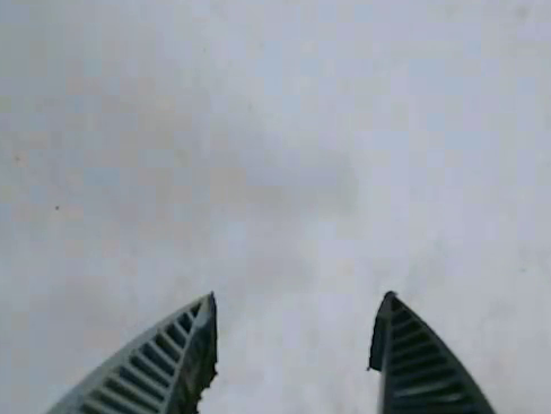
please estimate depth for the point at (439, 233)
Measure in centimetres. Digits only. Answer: 17.1
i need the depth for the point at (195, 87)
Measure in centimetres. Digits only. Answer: 16.0
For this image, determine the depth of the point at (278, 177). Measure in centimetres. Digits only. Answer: 16.3
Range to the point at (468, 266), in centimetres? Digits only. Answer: 17.2
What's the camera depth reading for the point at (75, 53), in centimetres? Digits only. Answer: 15.4
